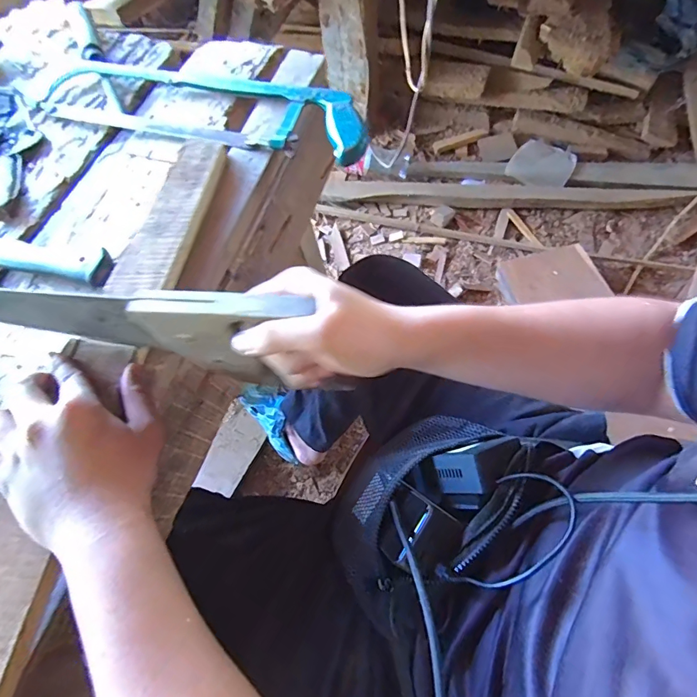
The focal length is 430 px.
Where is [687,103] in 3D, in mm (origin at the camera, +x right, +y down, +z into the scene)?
(1037, -750, 1304)

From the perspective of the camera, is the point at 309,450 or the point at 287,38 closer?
the point at 309,450

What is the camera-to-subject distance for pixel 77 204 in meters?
0.483

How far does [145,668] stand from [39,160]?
55.5cm

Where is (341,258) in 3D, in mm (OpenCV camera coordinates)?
(-21, -269, 1276)

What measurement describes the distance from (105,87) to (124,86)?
2.3cm

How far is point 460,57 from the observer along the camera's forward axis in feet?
4.680

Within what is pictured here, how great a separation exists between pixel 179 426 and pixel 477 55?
1559mm

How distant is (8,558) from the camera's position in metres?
0.290

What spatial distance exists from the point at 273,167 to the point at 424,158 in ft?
3.503

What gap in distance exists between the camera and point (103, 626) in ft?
0.781

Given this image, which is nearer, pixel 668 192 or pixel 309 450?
pixel 309 450

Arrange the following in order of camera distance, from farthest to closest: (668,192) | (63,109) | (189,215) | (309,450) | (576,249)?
(668,192) > (576,249) > (309,450) > (63,109) > (189,215)

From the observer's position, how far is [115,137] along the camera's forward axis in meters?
0.523

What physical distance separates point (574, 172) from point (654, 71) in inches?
16.30

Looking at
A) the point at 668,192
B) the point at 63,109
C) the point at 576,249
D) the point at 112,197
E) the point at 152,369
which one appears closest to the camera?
the point at 152,369

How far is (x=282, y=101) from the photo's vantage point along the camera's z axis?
0.501 m

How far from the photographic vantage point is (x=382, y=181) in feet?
4.483

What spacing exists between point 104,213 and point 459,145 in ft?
4.146

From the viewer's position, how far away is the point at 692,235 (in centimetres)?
122.7

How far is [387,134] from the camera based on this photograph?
142.8 centimetres

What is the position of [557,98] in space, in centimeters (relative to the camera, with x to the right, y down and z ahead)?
(66.6, -79.7, 135.8)

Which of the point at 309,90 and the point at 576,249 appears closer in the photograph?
the point at 309,90
